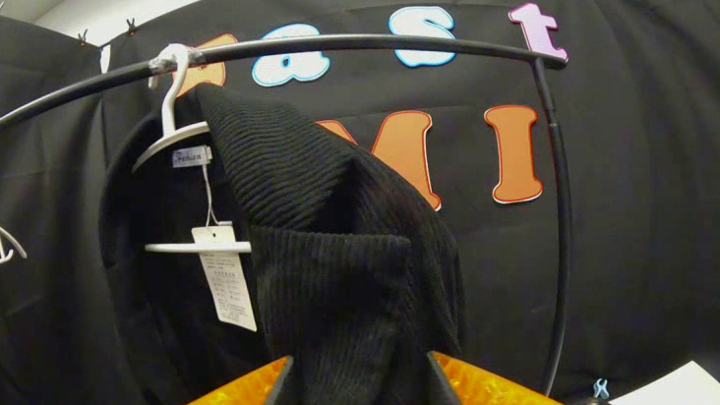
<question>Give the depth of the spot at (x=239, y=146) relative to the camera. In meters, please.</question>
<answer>Around 0.153 meters.</answer>
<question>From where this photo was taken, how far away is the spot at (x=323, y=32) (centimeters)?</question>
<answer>Around 91.1 centimeters.</answer>
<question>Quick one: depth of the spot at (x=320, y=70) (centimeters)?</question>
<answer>Around 90.8 centimeters.</answer>
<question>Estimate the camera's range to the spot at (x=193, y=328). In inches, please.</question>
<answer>Around 11.0 inches.</answer>
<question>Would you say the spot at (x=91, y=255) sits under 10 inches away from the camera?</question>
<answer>No.</answer>
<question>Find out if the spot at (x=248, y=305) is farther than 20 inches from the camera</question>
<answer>No.</answer>
